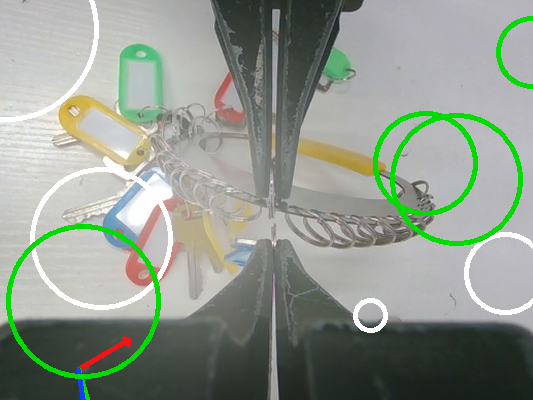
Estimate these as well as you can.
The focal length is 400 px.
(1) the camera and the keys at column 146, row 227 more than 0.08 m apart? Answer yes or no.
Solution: Yes.
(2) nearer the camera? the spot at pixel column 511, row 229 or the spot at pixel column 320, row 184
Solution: Looking at the spot at pixel column 511, row 229 and the spot at pixel column 320, row 184, the camera sits closer to the spot at pixel column 320, row 184.
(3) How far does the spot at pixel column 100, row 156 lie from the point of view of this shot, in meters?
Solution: In this image, the depth of the spot at pixel column 100, row 156 is roughly 0.214 m.
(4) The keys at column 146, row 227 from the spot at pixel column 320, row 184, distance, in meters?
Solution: The distance from the keys at column 146, row 227 to the spot at pixel column 320, row 184 is 0.109 m.
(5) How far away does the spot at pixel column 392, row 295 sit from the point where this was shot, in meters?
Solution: The spot at pixel column 392, row 295 sits 0.257 m from the camera.
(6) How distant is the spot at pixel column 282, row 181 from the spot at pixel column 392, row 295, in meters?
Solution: distance from the spot at pixel column 392, row 295 to the spot at pixel column 282, row 181 is roughly 0.148 m
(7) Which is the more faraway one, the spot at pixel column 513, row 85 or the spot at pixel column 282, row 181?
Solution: Depth comparison of the spot at pixel column 513, row 85 and the spot at pixel column 282, row 181: the farther is the spot at pixel column 513, row 85.
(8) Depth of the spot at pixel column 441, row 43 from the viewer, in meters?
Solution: The range from the camera to the spot at pixel column 441, row 43 is 0.304 m.
